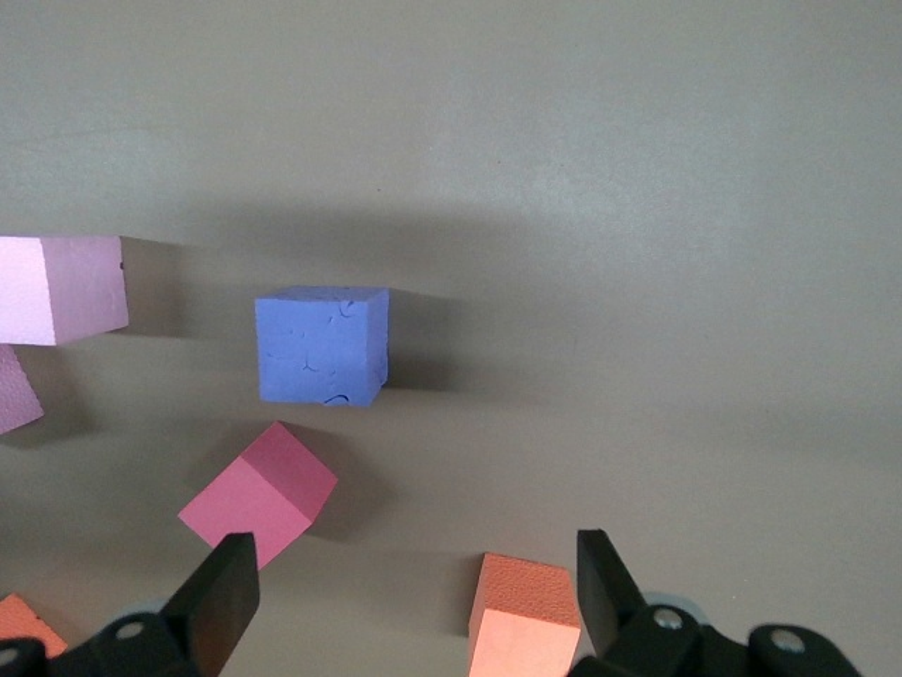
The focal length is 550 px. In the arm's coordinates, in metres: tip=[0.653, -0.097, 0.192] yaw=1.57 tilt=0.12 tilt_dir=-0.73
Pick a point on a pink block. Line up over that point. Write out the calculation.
Pink block: pixel (274, 490)
Where the gripper would land: (458, 369)
Offset right in the picture ≈ -0.106 m
Offset up in the picture ≈ -0.057 m
Picture right, in the arm's axes = (cos(yaw), sin(yaw)) = (cos(1.57), sin(1.57)) = (0.001, 1.000)
Picture up, in the arm's axes = (-sin(yaw), cos(yaw)) = (-1.000, 0.001)
Move = offset right × picture right + offset up × picture up = -0.106 × (0.001, 1.000) + (-0.057) × (-1.000, 0.001) = (0.057, -0.106) m
New position = tip + move = (0.653, -0.097) + (0.057, -0.106) = (0.710, -0.203) m
Length of the move = √(0.057² + (-0.106)²) = 0.120 m
Lined up before the move (within 0.02 m)? 0.120 ≥ 0.02, so no
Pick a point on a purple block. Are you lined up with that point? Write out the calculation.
Purple block: pixel (20, 408)
Where the gripper would land: (458, 369)
Offset right in the picture ≈ -0.296 m
Offset up in the picture ≈ -0.023 m
Picture right, in the arm's axes = (cos(yaw), sin(yaw)) = (cos(1.57), sin(1.57)) = (0.001, 1.000)
Picture up, in the arm's axes = (-sin(yaw), cos(yaw)) = (-1.000, 0.001)
Move = offset right × picture right + offset up × picture up = -0.296 × (0.001, 1.000) + (-0.023) × (-1.000, 0.001) = (0.023, -0.296) m
New position = tip + move = (0.653, -0.097) + (0.023, -0.296) = (0.676, -0.393) m
Length of the move = √(0.023² + (-0.296)²) = 0.297 m
Lined up (within 0.02 m)? 0.297 ≥ 0.02, so no
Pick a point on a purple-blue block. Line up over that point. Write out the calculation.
Purple-blue block: pixel (320, 334)
Where the gripper would land: (458, 369)
Offset right in the picture ≈ -0.071 m
Offset up in the picture ≈ 0.035 m
Picture right, in the arm's axes = (cos(yaw), sin(yaw)) = (cos(1.57), sin(1.57)) = (0.001, 1.000)
Picture up, in the arm's axes = (-sin(yaw), cos(yaw)) = (-1.000, 0.001)
Move = offset right × picture right + offset up × picture up = -0.071 × (0.001, 1.000) + 0.035 × (-1.000, 0.001) = (-0.035, -0.071) m
New position = tip + move = (0.653, -0.097) + (-0.035, -0.071) = (0.618, -0.168) m
Length of the move = √((-0.035)² + (-0.071)²) = 0.079 m
Lined up before the move (within 0.02 m)? 0.079 ≥ 0.02, so no
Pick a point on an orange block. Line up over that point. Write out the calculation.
Orange block: pixel (524, 621)
Where the gripper would land: (458, 369)
Offset right in the picture ≈ 0.041 m
Offset up in the picture ≈ -0.141 m
Picture right, in the arm's axes = (cos(yaw), sin(yaw)) = (cos(1.57), sin(1.57)) = (0.001, 1.000)
Picture up, in the arm's axes = (-sin(yaw), cos(yaw)) = (-1.000, 0.001)
Move = offset right × picture right + offset up × picture up = 0.041 × (0.001, 1.000) + (-0.141) × (-1.000, 0.001) = (0.141, 0.041) m
New position = tip + move = (0.653, -0.097) + (0.141, 0.041) = (0.794, -0.056) m
Length of the move = √(0.141² + 0.041²) = 0.147 m
Lined up before the move (within 0.02 m)? 0.147 ≥ 0.02, so no
